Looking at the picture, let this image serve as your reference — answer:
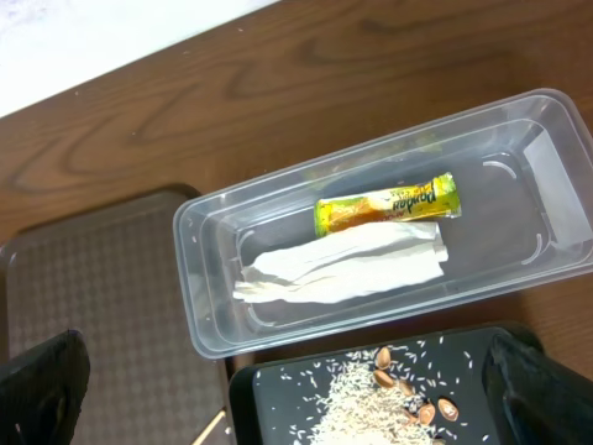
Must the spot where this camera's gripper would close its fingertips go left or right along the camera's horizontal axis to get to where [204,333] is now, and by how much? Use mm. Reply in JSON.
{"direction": "left", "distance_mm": 77}

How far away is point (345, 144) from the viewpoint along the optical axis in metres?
0.421

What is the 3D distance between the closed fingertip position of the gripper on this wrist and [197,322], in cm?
26.4

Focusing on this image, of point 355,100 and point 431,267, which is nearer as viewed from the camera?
point 431,267

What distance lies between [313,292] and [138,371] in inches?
8.61

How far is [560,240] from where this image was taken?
34.8cm

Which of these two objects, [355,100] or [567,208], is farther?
[355,100]

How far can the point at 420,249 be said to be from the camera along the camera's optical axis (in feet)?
1.161

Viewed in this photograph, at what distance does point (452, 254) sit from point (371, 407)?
0.160 m

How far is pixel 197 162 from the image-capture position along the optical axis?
45.9cm

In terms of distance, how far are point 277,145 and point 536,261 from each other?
0.893 feet

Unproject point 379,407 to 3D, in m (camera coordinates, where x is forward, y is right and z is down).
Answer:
(0.369, 0.076, 0.169)

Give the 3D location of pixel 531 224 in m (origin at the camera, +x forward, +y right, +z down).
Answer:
(0.363, 0.209, 0.002)

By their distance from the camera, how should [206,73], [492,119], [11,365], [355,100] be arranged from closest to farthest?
[11,365]
[492,119]
[355,100]
[206,73]

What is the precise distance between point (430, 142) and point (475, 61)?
121 mm

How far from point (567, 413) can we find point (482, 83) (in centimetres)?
39.4

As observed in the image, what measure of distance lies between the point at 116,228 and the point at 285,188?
22.8 cm

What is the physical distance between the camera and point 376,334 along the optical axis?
0.383 m

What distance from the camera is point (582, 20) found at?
387 mm

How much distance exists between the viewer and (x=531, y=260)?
358 mm

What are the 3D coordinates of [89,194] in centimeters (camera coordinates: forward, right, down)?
(48.7, -25.8, -3.5)

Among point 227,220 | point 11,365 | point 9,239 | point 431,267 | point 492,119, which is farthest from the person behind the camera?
point 9,239

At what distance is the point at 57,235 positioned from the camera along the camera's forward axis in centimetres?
48.8

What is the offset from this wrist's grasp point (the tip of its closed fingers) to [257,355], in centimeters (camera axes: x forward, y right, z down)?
(31.2, -3.6, 10.0)

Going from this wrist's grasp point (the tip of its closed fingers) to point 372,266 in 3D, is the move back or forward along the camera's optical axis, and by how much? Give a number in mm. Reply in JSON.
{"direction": "forward", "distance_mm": 267}

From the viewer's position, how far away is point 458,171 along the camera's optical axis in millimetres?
384

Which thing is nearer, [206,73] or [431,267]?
[431,267]
